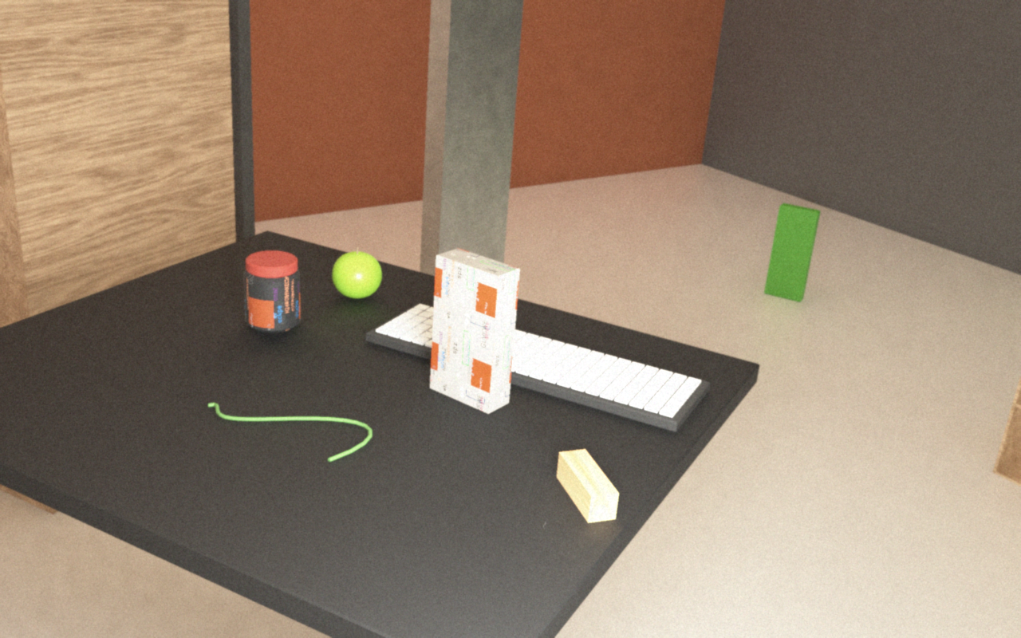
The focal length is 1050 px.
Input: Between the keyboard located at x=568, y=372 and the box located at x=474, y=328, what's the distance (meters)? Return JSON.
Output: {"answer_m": 0.16}
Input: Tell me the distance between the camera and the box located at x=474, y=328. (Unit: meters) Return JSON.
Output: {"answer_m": 1.21}
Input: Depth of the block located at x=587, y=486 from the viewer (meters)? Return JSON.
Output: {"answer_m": 1.05}
